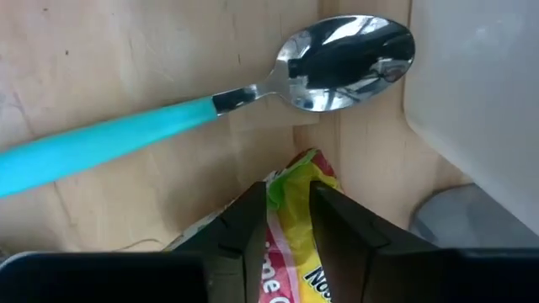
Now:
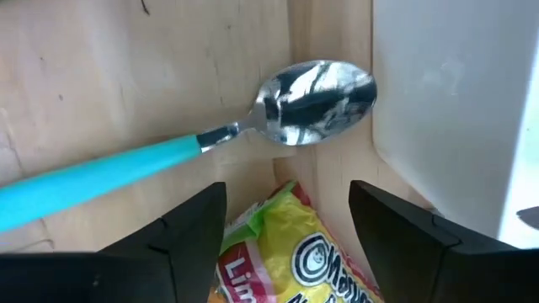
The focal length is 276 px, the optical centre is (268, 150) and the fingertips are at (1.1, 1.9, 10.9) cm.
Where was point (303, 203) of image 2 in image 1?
[325, 173]
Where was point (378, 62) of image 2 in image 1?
[417, 19]
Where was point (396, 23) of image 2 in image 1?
out of view
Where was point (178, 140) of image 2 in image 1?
[192, 103]
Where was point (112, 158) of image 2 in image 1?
[123, 121]
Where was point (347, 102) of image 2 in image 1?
[384, 63]
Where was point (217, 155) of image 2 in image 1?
[234, 120]
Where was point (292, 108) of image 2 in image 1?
[320, 69]
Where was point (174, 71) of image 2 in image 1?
[189, 26]
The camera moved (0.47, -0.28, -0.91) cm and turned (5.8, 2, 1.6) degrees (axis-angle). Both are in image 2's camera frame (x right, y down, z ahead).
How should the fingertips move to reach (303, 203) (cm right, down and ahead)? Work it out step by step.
In image 1: (325, 173)
Lens distortion: small
Without the rotation = (325, 173) rotated by (-5.8, -2, -1.6) degrees = (317, 200)
Disparity in x = 317 − 303 = 14 px
Pixels from centre = 317 − 268 = 49 px
Depth = (focal length × move right − pixels from centre × move ahead) / disparity = (276 × 0.47 − 49 × (-0.91)) / 14 = (129.72 − (-44.59)) / 14 = 174.31 / 14 = 12.5 cm
Right of the camera = (x − centre x) × depth / focal length = (303 − 268) × 12.5 / 276 = 1.6 cm
Down from the camera = (y − centre y) × depth / focal length = (203 − 150) × 12.5 / 276 = 2.4 cm
From the fingertips = (right, down, depth) − fingertips = (1.6, 2.4, 12.5) − (1.1, 1.9, 10.9) = (0.5, 0.5, 1.6) cm
Between the fingers? maybe
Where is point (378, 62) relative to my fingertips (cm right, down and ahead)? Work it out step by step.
In image 1: (417, 19)
Lens distortion: small
Without the rotation = (417, 19) rotated by (-5.8, -2, -1.6) degrees = (396, 50)
Disparity in x = 396 − 378 = 18 px
Pixels from centre = 396 − 268 = 128 px
Depth = (focal length × move right − pixels from centre × move ahead) / disparity = (276 × 0.47 − 128 × (-0.91)) / 18 = (129.72 − (-116.48)) / 18 = 246.2 / 18 = 13.7 cm
Right of the camera = (x − centre x) × depth / focal length = (378 − 268) × 13.7 / 276 = 5.5 cm
Down from the camera = (y − centre y) × depth / focal length = (62 − 150) × 13.7 / 276 = -4.4 cm
From the fingertips = (right, down, depth) − fingertips = (5.5, -4.4, 13.7) − (1.1, 1.9, 10.9) = (4.4, -6.3, 2.8) cm
Between the fingers? no
